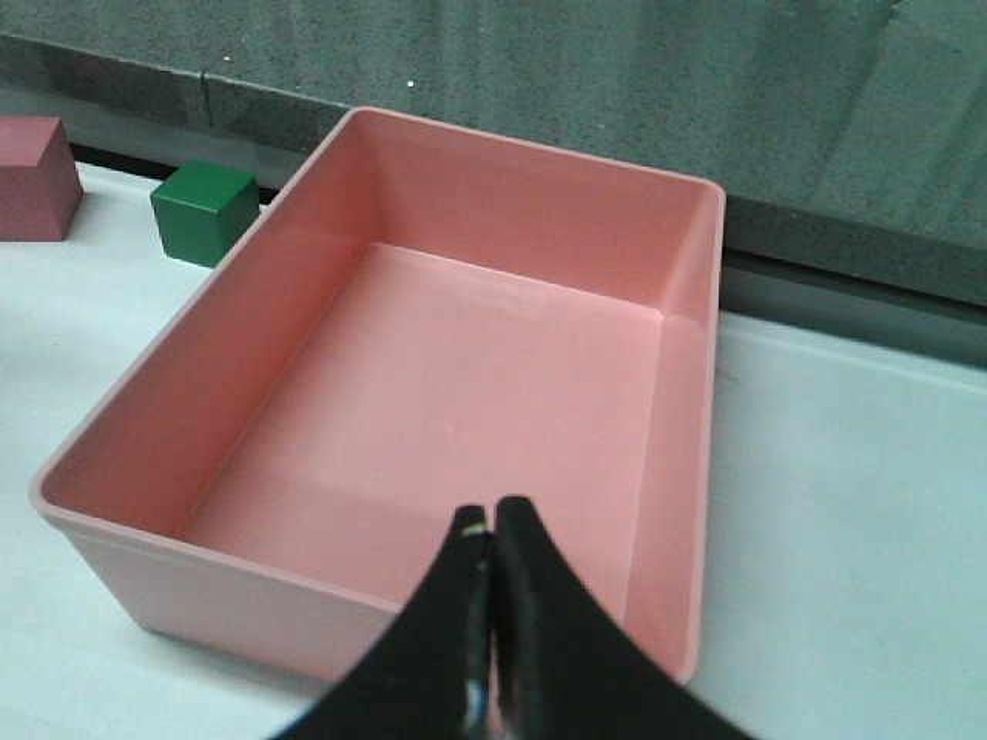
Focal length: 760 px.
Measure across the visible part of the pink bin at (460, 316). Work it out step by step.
True span ~ 24.9 cm
Edge pixels: (121, 380), (708, 415)
Span in the image = sqrt((708 - 121)**2 + (415 - 380)**2) = 588 px
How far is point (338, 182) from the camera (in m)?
0.479
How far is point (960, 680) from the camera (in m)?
0.367
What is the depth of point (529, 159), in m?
0.483
